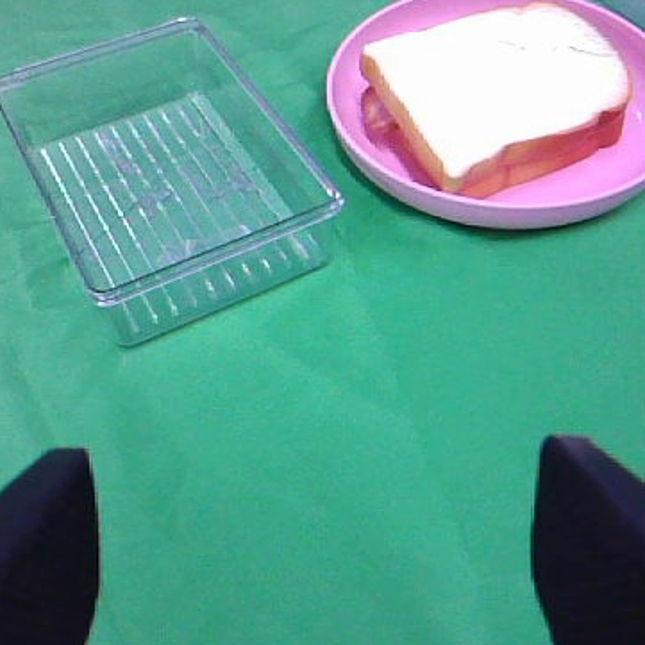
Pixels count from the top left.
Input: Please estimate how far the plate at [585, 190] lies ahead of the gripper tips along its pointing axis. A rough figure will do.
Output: About 38 cm
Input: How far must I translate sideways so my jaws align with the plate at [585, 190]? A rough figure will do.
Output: Right by 16 cm
